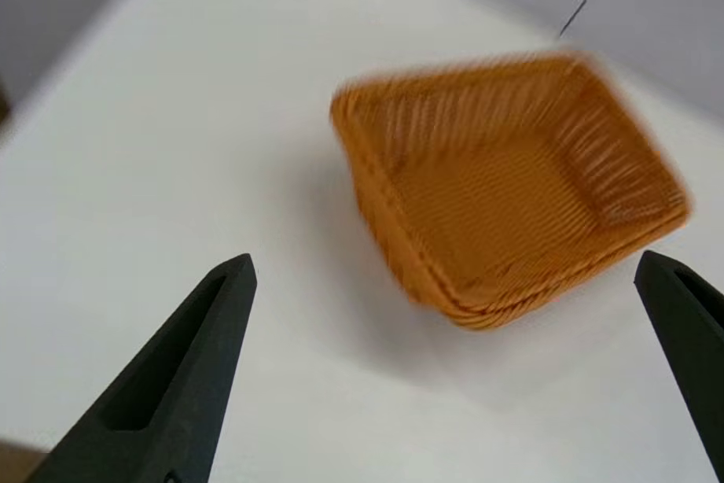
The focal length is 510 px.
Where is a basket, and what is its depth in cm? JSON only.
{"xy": [519, 189], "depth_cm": 49.2}
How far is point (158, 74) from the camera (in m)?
0.387
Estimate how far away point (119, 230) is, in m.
0.334
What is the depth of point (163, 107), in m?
0.379
